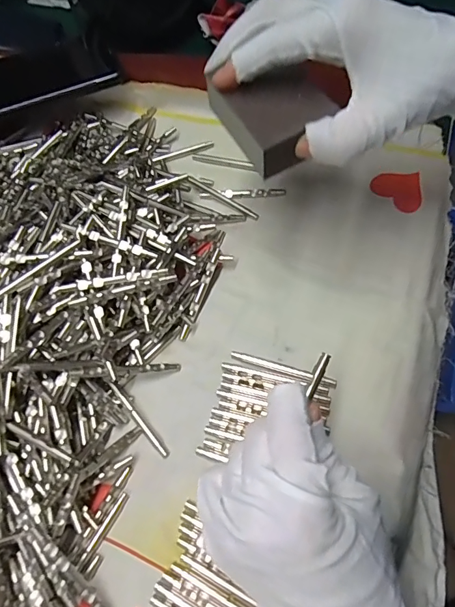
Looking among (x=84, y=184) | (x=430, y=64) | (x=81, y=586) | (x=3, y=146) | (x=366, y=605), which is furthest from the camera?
(x=3, y=146)

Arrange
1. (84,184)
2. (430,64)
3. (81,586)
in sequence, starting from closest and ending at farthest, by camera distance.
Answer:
(430,64) → (81,586) → (84,184)

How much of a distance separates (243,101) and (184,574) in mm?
257

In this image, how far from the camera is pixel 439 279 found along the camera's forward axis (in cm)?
31.3

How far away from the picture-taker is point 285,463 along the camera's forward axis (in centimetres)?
18.0

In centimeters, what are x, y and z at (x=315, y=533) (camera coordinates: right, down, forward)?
(3.3, 8.7, 16.8)

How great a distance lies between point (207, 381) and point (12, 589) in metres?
0.149

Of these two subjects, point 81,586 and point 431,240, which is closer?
point 81,586

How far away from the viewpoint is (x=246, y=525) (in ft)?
0.585

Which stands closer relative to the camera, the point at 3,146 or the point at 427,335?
the point at 427,335

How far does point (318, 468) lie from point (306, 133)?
162 mm

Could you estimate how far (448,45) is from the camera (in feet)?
0.675

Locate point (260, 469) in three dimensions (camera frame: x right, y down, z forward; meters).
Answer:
(0.014, 0.070, 0.186)

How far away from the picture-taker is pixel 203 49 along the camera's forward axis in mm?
433

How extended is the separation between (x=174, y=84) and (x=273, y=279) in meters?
0.205

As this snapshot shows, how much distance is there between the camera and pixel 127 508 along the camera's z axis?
0.258 meters

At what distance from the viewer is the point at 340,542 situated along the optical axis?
0.567 ft

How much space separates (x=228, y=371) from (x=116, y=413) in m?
0.075

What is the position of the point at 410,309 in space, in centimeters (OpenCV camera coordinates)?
(12.3, 0.4, 29.4)

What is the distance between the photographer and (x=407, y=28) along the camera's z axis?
0.672 feet

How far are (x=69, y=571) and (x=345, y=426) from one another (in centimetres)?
17.1

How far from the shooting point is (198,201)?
0.350 meters

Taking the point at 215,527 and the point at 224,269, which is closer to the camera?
the point at 215,527
